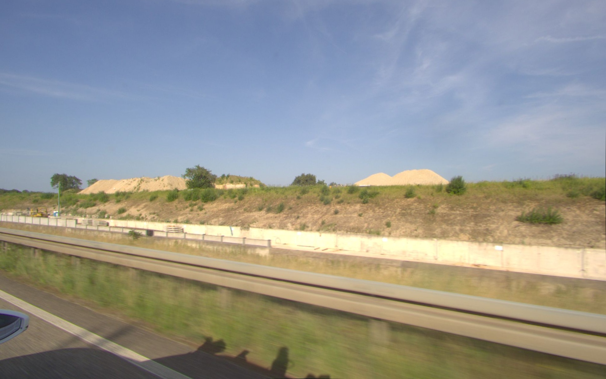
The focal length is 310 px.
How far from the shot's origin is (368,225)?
41.7 m

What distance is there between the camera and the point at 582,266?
2273 cm

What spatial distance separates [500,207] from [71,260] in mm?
42750

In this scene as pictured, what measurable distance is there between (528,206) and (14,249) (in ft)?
146

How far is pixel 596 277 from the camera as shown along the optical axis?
22298mm

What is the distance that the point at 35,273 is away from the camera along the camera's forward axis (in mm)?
5781

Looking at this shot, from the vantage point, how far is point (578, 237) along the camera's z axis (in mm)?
30035

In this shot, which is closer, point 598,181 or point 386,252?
point 386,252

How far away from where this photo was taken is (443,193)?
4435cm

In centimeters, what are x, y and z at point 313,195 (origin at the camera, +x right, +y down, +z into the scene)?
(180, -6, 5539)

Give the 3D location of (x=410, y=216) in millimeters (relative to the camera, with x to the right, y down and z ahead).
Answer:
(14242, 2715, 41076)

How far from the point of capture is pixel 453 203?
4146 cm

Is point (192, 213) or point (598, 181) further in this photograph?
point (192, 213)

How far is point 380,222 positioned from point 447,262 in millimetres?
14804

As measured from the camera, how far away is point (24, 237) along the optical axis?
7.20m

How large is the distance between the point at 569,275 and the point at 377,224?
2087 centimetres

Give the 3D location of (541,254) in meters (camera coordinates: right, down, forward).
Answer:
(18.43, 4.42, 24.03)

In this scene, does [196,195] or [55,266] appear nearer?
[55,266]

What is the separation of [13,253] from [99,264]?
2.80 m

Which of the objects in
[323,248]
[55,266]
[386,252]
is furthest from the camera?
[323,248]

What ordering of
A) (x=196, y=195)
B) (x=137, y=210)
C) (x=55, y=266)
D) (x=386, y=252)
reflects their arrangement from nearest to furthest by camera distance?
(x=55, y=266)
(x=386, y=252)
(x=196, y=195)
(x=137, y=210)

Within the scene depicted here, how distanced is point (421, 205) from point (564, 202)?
15576 mm

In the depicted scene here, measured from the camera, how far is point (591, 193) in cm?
3602
